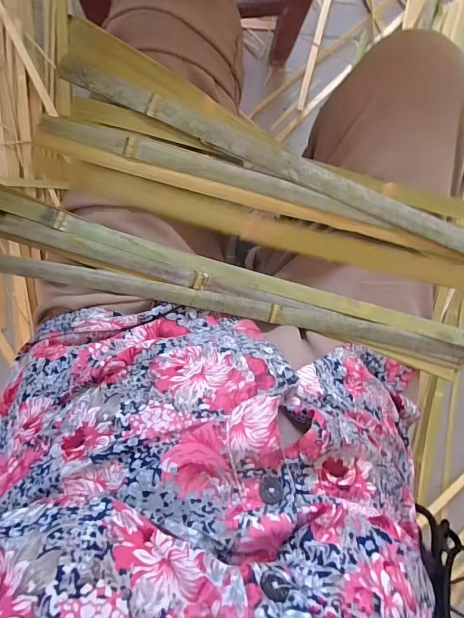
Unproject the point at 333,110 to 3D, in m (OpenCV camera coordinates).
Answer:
(0.098, -0.196, 0.384)

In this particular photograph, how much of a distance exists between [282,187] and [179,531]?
0.810 ft

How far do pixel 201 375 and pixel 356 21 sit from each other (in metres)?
0.78

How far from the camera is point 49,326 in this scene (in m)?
0.31

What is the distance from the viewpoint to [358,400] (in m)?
0.29

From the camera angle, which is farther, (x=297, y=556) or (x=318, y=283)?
(x=318, y=283)

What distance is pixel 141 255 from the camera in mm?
305

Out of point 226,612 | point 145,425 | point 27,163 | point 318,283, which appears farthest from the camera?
point 27,163

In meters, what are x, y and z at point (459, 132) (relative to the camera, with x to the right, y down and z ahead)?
(0.196, -0.153, 0.345)

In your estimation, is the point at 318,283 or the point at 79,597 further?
the point at 318,283

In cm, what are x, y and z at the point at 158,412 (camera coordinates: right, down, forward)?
(-4.5, 6.3, 23.4)

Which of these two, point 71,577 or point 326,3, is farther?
point 326,3

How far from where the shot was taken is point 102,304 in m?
0.31

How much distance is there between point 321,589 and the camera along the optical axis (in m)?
0.18

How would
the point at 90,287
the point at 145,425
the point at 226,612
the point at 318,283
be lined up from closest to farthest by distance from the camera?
the point at 226,612 < the point at 145,425 < the point at 90,287 < the point at 318,283

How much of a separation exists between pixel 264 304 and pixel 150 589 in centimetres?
20.6

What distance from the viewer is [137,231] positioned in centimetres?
30.7

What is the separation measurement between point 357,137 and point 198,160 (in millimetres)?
148

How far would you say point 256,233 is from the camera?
28.8 cm

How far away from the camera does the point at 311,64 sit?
70.9 centimetres

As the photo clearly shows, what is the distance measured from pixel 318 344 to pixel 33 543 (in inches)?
9.37

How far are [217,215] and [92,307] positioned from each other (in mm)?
124

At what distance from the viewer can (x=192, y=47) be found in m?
0.31
